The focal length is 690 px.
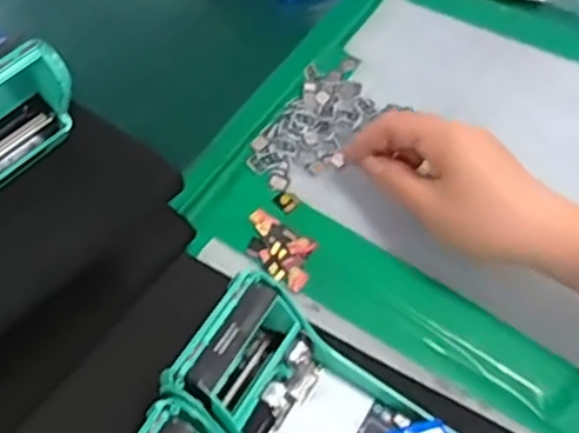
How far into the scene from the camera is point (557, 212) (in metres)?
0.41

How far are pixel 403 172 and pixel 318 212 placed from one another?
6.2 centimetres

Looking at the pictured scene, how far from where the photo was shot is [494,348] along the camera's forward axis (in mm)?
434

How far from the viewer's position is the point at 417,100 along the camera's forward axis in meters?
0.54

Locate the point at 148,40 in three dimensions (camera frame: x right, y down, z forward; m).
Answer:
(-0.222, -0.278, 1.054)

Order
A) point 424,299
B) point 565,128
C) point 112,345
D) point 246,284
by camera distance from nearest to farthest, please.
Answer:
point 246,284 → point 112,345 → point 424,299 → point 565,128

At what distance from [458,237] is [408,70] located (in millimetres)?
175

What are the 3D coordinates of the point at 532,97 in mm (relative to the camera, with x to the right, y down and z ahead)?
(175, -91, 550)

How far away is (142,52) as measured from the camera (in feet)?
3.47

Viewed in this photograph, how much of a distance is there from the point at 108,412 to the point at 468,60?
373mm

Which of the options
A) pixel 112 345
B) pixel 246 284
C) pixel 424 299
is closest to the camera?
pixel 246 284

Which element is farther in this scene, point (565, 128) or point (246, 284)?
point (565, 128)

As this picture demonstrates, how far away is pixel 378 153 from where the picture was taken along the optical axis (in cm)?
46.2

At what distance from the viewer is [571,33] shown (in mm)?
604

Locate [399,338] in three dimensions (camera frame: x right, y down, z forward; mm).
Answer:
(60, 69, 431)

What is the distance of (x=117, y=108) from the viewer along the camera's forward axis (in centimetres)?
107.3

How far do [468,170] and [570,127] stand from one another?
0.548 ft

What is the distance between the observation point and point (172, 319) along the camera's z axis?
16.25 inches

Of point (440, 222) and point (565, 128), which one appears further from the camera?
point (565, 128)

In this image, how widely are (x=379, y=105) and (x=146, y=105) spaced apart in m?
0.62

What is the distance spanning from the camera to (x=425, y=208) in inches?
16.99

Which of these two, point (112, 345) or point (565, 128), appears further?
point (565, 128)

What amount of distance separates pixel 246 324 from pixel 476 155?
0.17 meters
